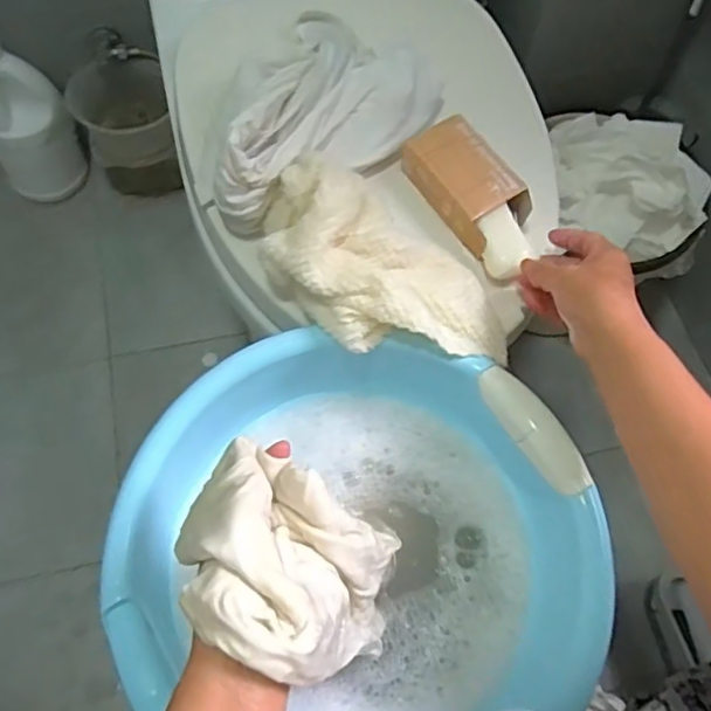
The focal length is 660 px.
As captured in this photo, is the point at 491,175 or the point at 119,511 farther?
the point at 491,175

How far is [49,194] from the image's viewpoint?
1049 millimetres

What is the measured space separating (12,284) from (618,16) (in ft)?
2.969

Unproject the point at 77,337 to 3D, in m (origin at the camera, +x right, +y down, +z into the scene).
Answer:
(-0.425, -0.028, 1.004)

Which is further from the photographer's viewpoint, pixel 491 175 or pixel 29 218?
pixel 29 218

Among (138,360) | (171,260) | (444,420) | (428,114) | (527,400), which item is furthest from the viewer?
(171,260)

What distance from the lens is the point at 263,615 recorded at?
0.334 metres

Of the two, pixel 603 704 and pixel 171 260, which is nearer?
pixel 603 704

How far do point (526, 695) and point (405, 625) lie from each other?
0.106 m

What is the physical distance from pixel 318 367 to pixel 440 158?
8.26 inches

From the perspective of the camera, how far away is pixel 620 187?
794mm

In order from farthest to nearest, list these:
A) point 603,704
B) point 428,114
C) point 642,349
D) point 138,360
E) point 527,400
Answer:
point 138,360
point 603,704
point 428,114
point 527,400
point 642,349

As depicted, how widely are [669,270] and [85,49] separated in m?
0.908

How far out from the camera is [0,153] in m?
1.005

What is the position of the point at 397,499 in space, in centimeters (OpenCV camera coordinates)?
(3.5, 12.0, 54.6)

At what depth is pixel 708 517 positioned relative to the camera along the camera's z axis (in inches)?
14.33

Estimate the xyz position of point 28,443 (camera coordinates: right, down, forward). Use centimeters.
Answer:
(-45.0, 12.2, 90.4)

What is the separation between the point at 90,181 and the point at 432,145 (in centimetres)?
74.6

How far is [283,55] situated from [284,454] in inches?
15.66

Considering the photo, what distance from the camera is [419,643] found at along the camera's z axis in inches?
19.67

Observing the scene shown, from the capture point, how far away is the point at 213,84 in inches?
24.25

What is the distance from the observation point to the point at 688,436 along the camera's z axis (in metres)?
0.388

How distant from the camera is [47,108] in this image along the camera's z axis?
1.008m
